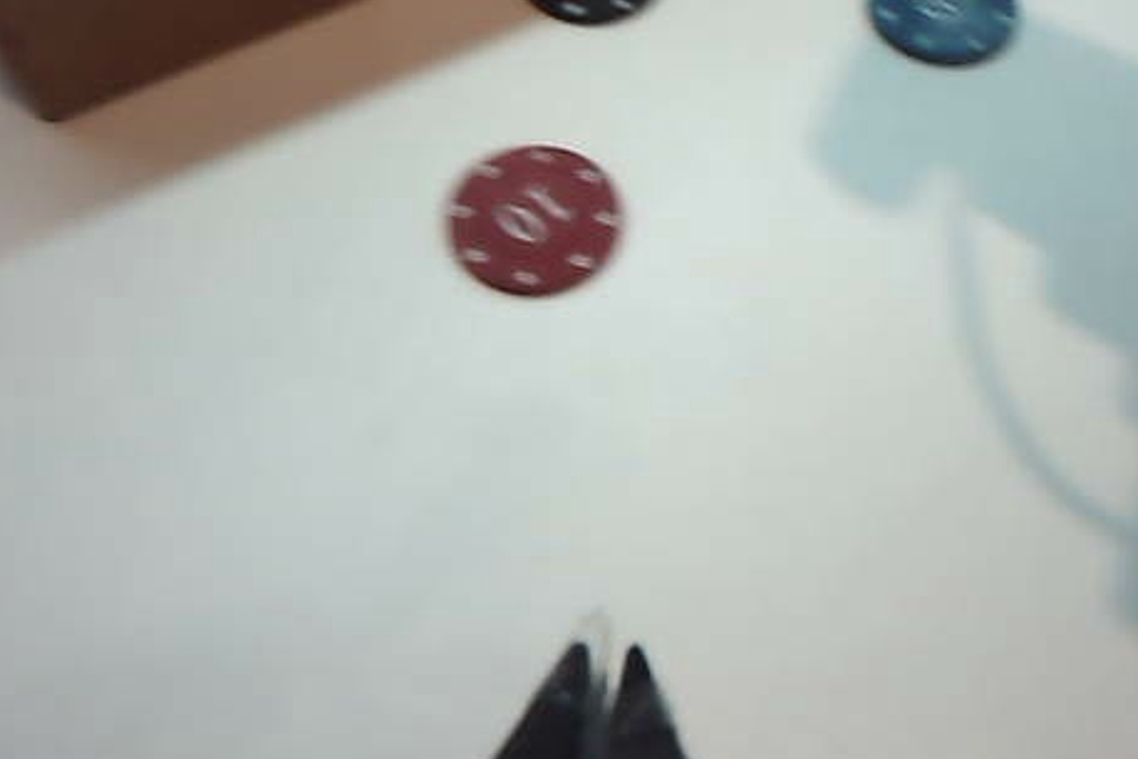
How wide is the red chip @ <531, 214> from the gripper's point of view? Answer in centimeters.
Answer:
about 3.7cm
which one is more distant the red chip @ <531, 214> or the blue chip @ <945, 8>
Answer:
the blue chip
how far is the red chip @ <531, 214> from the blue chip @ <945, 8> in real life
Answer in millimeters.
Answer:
about 119mm
